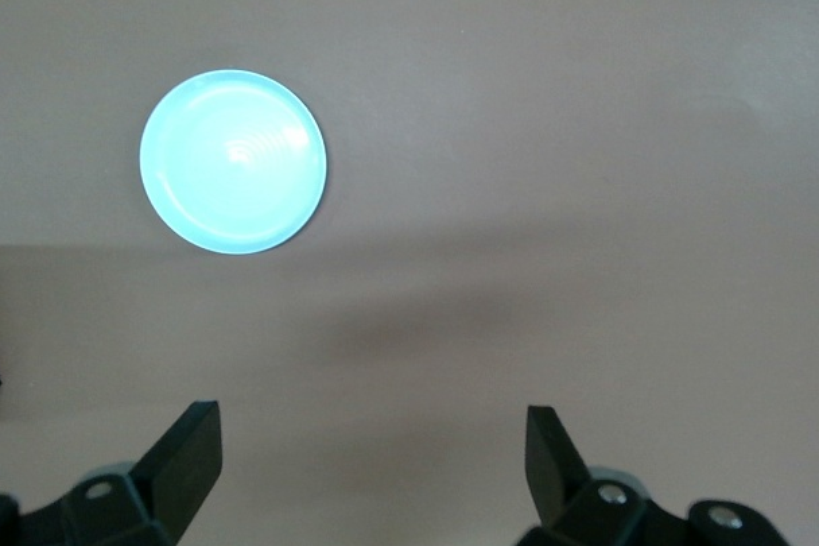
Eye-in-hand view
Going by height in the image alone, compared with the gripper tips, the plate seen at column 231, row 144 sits higher.
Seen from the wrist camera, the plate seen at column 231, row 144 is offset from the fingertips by 6.8 inches to the left.
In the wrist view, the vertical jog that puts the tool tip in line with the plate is 4.0 inches up.
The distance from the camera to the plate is 21.1 inches.
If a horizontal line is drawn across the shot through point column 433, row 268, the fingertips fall below it.
